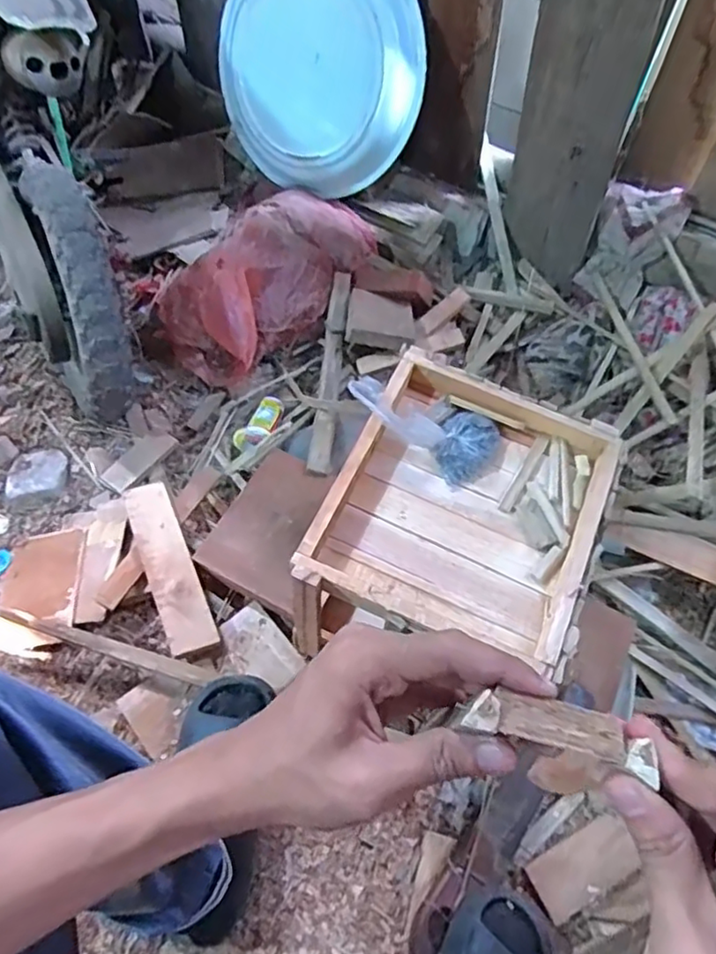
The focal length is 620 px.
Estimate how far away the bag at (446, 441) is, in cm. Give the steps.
Edge pixels: (367, 376), (478, 479)
Actual span: about 14.7 cm
Apparent span = sqrt((478 - 367)^2 + (479 - 376)^2) = 151 px
Depth = focal length * actual span / apparent span = 620 * 14.7 / 151 = 60.4 cm
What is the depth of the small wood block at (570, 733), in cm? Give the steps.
Edge pixels: (456, 723), (660, 778)
Actual span: about 8.0 cm
Apparent span = sqrt((660 - 456)^2 + (778 - 723)^2) = 211 px
Depth = focal length * actual span / apparent span = 620 * 8.0 / 211 = 23.5 cm
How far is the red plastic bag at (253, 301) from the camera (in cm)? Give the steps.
Edge pixels: (176, 364), (347, 207)
Actual span: about 39.8 cm
Apparent span = sqrt((347 - 176)^2 + (364 - 207)^2) = 232 px
Depth = focal length * actual span / apparent span = 620 * 39.8 / 232 = 106.4 cm
